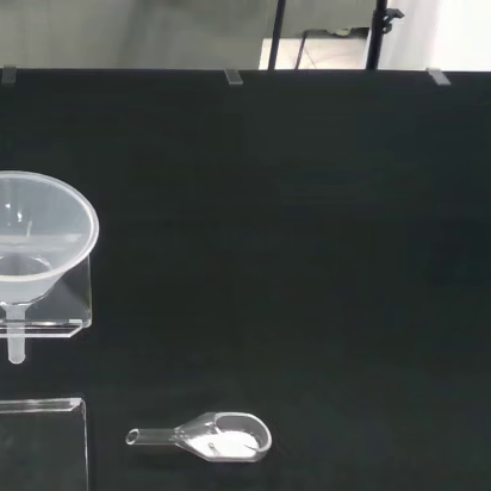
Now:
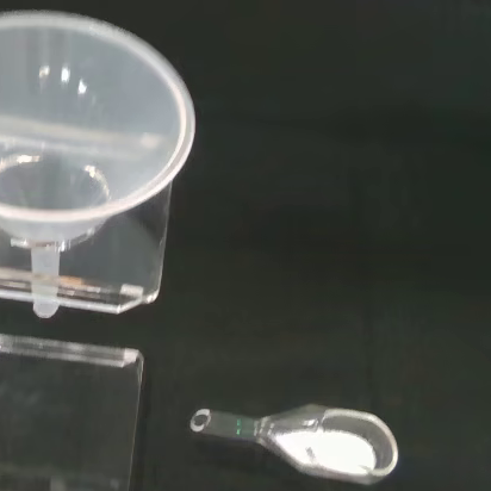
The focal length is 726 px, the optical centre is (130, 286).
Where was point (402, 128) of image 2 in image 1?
[247, 220]
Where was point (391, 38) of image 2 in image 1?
[231, 158]
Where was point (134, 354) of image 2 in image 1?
[78, 400]
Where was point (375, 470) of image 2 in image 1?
[258, 449]
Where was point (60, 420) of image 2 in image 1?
[30, 454]
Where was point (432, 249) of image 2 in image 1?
[279, 301]
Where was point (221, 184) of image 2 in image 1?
[123, 274]
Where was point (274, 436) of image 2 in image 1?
[185, 439]
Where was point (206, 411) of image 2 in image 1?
[136, 430]
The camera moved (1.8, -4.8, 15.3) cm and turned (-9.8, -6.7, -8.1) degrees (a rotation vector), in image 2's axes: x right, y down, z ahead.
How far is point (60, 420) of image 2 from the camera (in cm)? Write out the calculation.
In image 1: (30, 454)
Lens distortion: small
With the camera's turn undone = (30, 454) rotated by (9.8, 6.7, 8.1) degrees = (103, 317)
Disparity in y = 317 - 420 = -103 px
Pixels from centre = 317 - 286 = 31 px
Depth = (focal length * move down - pixels from centre * move ahead) / disparity = (726 * (-4.8) - 31 * 15.3) / (-103) = (-3484.8 - 474.3) / (-103) = -3959.1 / (-103) = 38.4 cm
